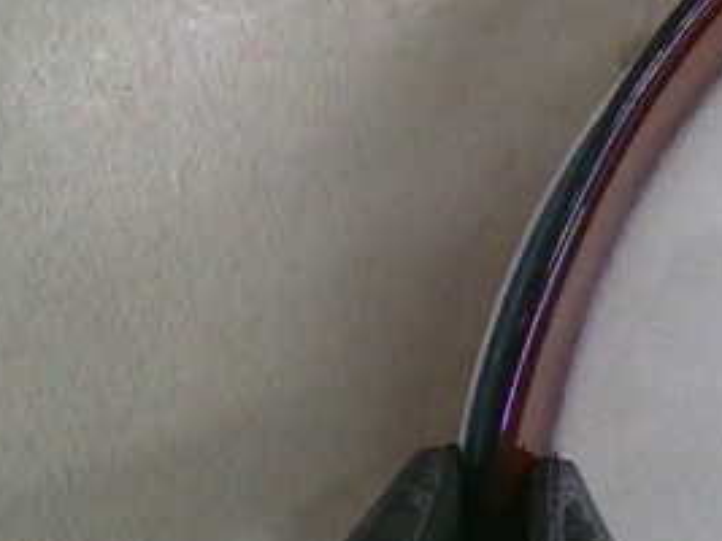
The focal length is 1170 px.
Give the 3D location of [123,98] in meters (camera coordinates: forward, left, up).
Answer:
(0.165, 0.031, 0.023)

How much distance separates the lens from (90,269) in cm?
16.6

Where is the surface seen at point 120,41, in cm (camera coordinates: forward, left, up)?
(16.3, 3.1, 3.0)

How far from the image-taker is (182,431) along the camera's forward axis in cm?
17.3

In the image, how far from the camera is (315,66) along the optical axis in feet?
0.566

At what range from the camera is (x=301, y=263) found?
0.576 feet

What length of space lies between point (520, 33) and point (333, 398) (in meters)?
0.064

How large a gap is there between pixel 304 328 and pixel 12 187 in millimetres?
44

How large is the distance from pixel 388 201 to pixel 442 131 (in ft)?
0.045

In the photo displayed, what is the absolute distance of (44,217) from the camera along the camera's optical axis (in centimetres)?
16.3

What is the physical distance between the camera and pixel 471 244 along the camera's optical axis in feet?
0.605

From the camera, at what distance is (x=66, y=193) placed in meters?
0.164

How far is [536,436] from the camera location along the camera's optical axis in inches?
5.57

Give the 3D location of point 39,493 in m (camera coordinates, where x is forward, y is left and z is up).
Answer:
(0.168, 0.043, -0.030)

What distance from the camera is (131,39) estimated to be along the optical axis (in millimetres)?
164
